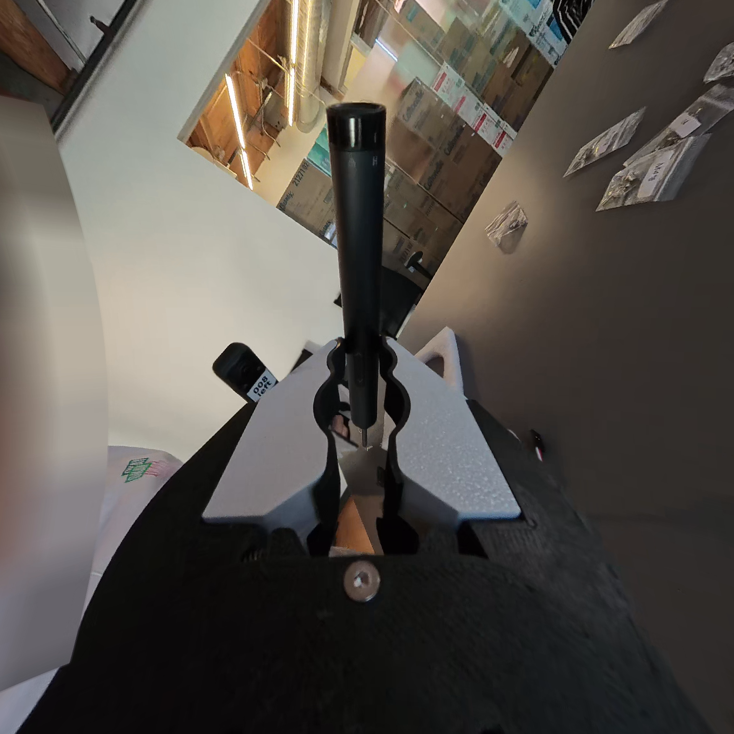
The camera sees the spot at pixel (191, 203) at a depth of 7.0 ft.
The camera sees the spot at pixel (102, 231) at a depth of 6.6 ft.
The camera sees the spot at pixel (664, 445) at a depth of 0.5 ft.
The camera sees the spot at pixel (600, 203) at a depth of 0.9 ft.
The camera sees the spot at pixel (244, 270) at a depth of 7.4 ft.
